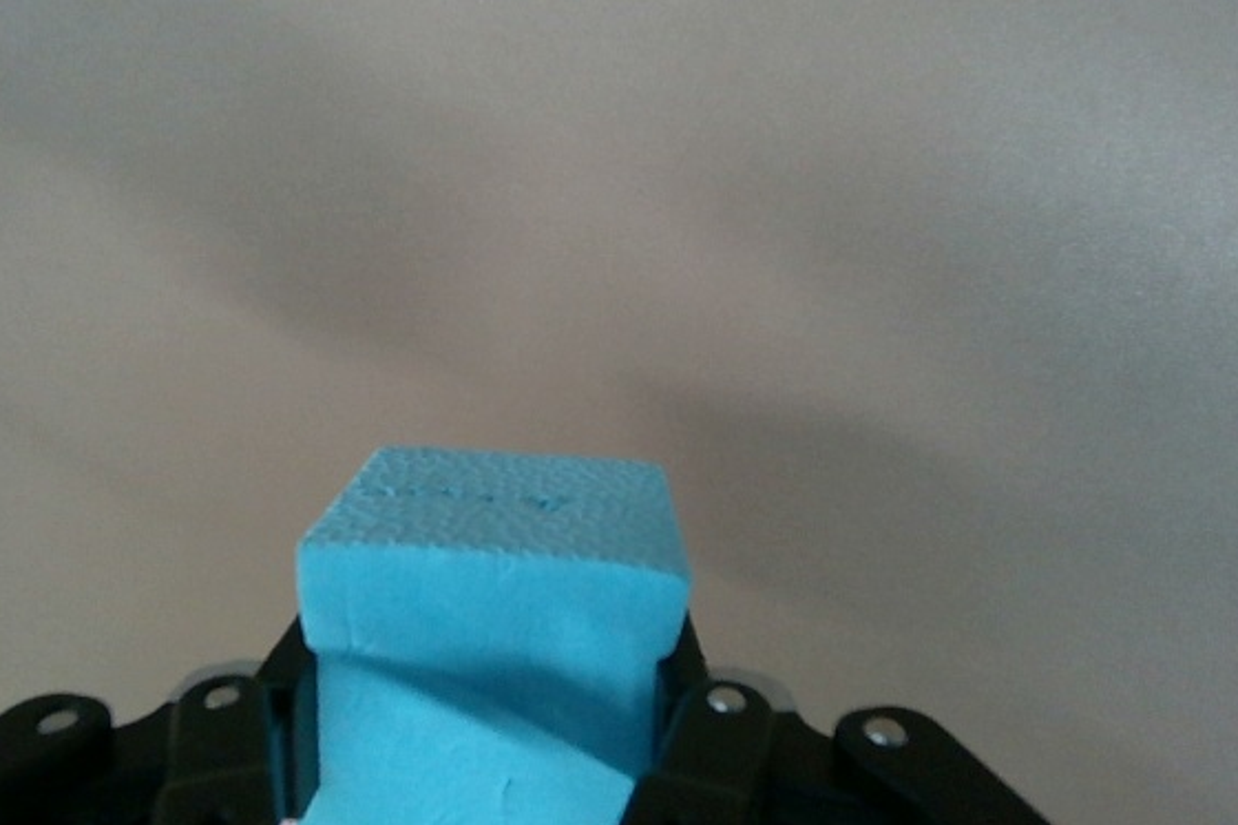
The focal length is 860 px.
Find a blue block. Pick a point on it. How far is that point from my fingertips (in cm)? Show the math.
Where the fingertips would meet: at (499, 649), depth ~ 16.4 cm
Blue block: at (494, 598), depth ~ 12.2 cm
Forward = object depth - fingertip depth = 12.2 - 16.4 = -4.2 cm
Right of the fingertips ~ 0.2 cm
Down from the fingertips ~ -2.3 cm
Distance = sqrt(forward**2 + right**2 + down**2) = sqrt((-4.2)**2 + 0.2**2 + (-2.3)**2) = 4.8 cm
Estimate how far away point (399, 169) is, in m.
0.30
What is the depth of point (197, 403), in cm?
34.7
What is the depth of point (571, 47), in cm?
27.4
